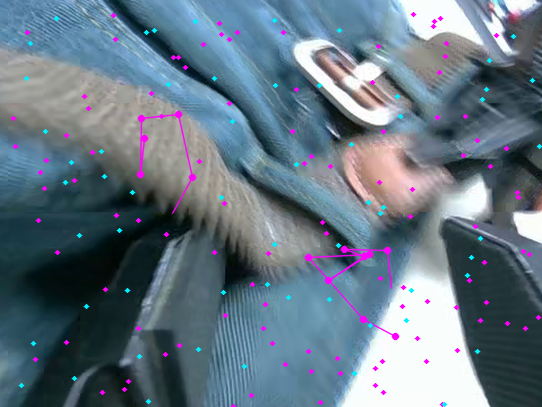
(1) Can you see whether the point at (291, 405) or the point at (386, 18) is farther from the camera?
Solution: point at (386, 18)
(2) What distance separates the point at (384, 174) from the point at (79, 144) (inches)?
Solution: 4.7
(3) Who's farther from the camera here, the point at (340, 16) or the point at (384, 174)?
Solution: point at (340, 16)
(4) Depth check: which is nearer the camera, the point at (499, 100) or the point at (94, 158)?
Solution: point at (94, 158)
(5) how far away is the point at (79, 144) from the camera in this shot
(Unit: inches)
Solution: 2.7
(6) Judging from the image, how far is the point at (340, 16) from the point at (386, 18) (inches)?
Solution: 2.0
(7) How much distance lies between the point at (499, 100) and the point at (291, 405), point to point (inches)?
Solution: 5.8
